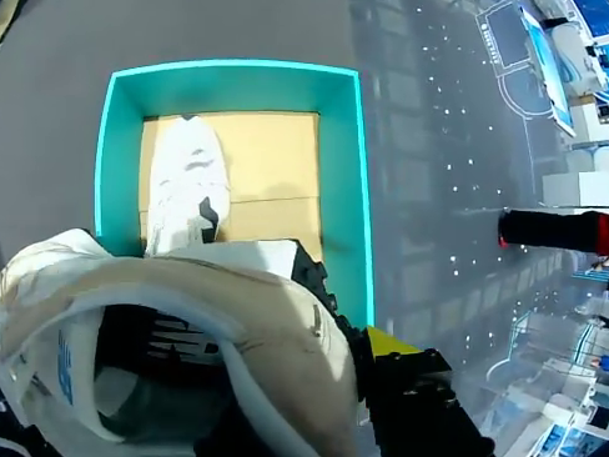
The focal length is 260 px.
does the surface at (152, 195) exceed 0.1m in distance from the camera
yes

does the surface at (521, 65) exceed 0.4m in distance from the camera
yes

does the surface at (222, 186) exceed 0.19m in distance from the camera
yes

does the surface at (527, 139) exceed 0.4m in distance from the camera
yes

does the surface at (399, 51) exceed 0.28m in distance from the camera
yes

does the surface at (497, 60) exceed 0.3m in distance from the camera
yes

